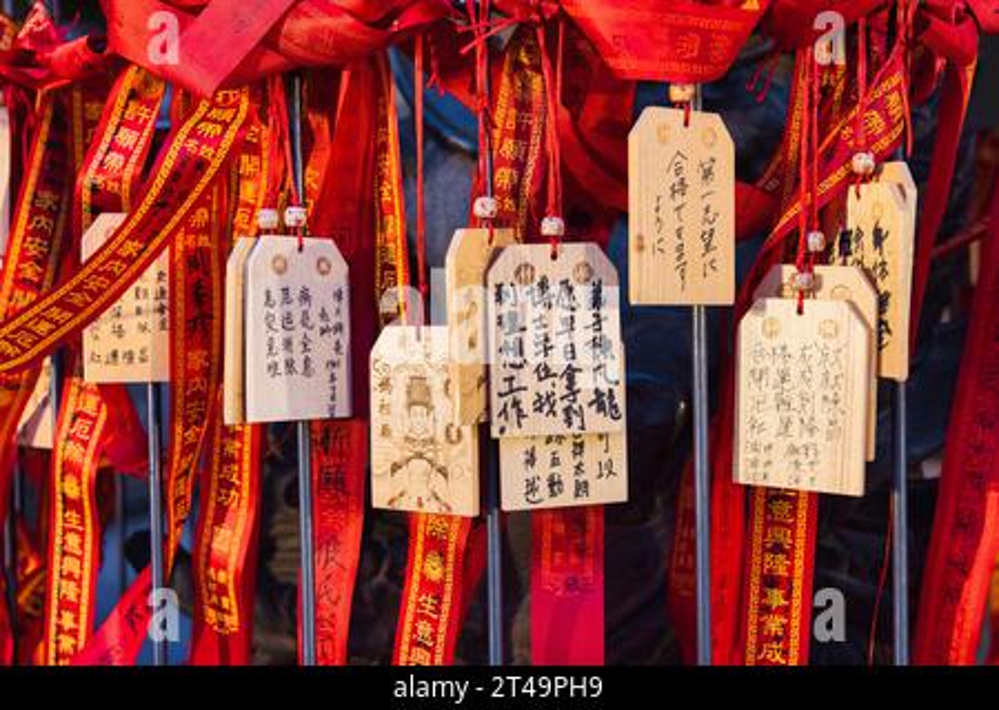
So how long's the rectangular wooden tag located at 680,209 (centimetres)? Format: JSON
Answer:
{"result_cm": 9.8}
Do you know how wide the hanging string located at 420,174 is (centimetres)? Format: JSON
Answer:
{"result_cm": 0.4}
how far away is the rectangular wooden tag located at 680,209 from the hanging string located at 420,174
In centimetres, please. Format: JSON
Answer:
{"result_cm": 14.8}
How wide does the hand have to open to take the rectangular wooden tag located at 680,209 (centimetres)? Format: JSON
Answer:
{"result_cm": 5.2}
